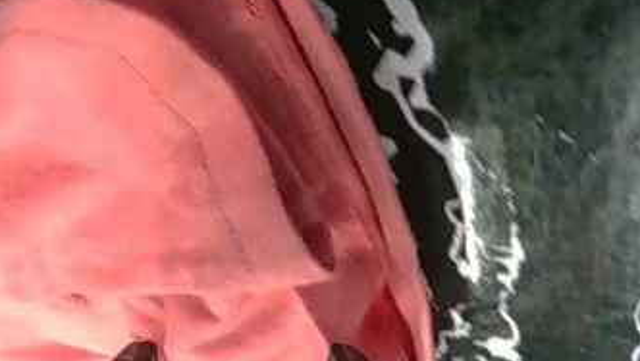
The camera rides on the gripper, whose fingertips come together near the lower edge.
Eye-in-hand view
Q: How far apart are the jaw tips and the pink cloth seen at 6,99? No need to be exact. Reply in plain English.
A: The Euclidean distance from the gripper fingertips to the pink cloth seen at 6,99 is 6 centimetres.
